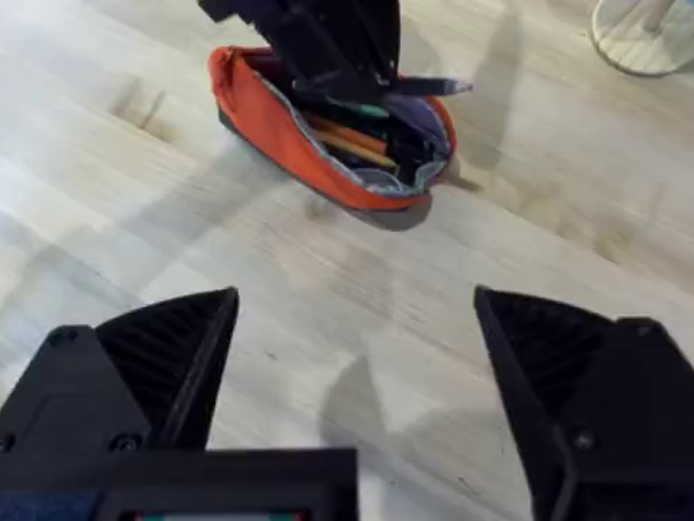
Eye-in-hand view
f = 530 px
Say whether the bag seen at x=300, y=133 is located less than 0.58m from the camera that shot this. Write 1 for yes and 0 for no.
1

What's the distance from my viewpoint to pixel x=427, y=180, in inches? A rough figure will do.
18in

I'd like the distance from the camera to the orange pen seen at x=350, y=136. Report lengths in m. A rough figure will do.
0.46m

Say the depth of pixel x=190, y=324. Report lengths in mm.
158mm

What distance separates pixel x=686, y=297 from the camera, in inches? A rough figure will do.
17in

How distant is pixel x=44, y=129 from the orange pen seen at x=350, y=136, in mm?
318mm

